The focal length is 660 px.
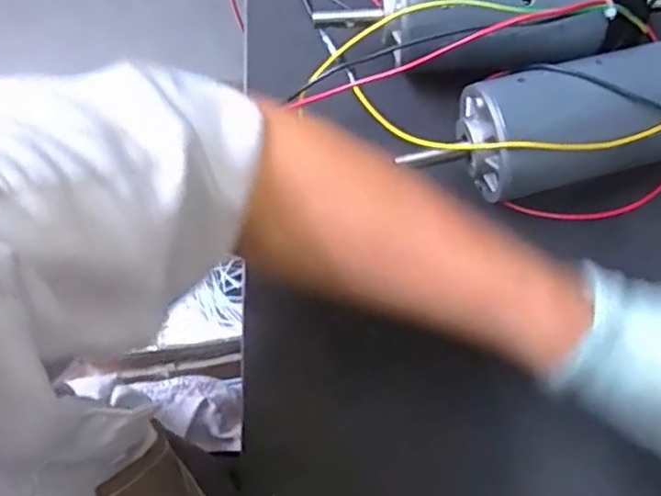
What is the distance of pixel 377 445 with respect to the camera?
38.6cm

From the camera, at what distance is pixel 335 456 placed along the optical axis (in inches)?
15.23

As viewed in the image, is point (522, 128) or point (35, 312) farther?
point (522, 128)

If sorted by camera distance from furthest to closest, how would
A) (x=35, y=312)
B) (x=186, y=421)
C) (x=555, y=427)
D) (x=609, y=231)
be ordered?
(x=186, y=421) → (x=609, y=231) → (x=555, y=427) → (x=35, y=312)

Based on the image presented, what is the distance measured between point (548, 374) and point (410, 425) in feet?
0.427

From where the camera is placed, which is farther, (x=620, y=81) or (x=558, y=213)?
(x=558, y=213)

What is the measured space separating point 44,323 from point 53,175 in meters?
0.047

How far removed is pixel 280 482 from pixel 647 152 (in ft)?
0.992

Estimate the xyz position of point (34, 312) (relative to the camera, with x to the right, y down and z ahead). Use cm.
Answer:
(-7.9, 1.7, 18.2)

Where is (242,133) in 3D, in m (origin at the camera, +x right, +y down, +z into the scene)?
(-0.038, -0.049, 0.289)

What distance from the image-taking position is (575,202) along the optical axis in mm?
432

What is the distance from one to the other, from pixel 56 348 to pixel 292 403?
0.227m

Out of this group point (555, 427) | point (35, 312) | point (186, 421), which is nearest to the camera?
point (35, 312)

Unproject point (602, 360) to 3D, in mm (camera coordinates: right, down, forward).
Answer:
(113, 47, 270)

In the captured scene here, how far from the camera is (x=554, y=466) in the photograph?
14.81 inches

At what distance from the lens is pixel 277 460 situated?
392mm

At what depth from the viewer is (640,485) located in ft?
1.244

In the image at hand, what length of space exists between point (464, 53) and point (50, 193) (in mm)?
315

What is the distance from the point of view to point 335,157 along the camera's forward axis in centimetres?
28.5

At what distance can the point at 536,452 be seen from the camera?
37.6 centimetres

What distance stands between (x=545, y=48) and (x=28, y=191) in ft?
1.098

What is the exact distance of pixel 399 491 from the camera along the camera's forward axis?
0.374 metres

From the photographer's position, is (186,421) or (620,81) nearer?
(620,81)
